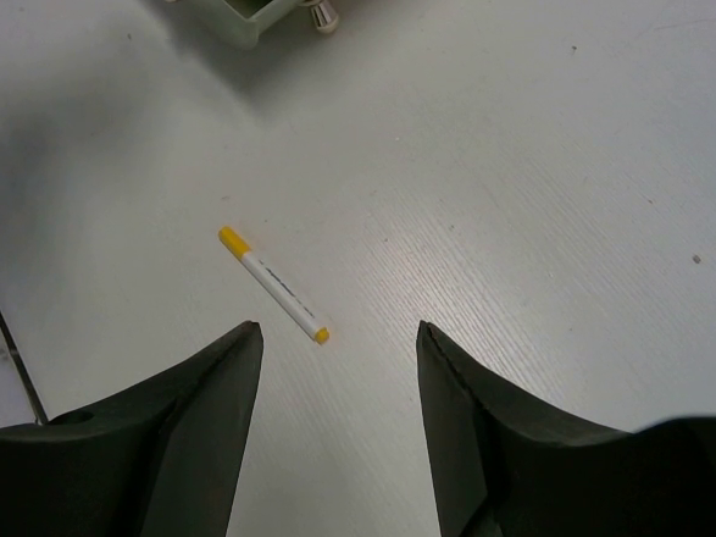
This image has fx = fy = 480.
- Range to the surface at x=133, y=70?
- approximately 44.4 centimeters
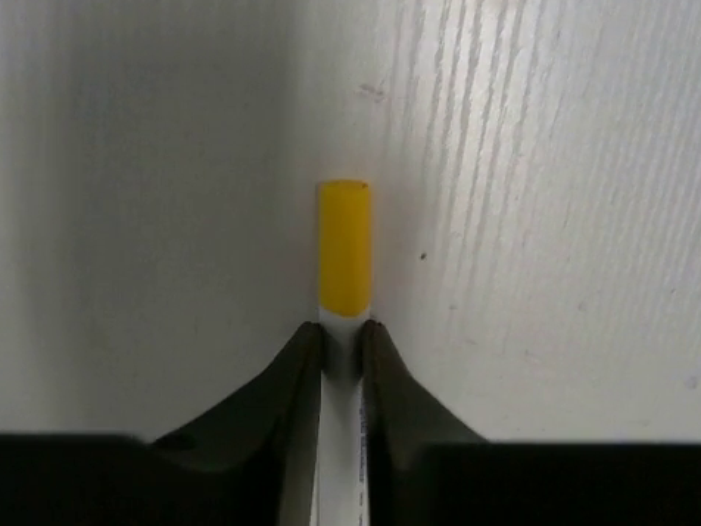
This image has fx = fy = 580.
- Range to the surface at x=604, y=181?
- approximately 13.7 centimeters
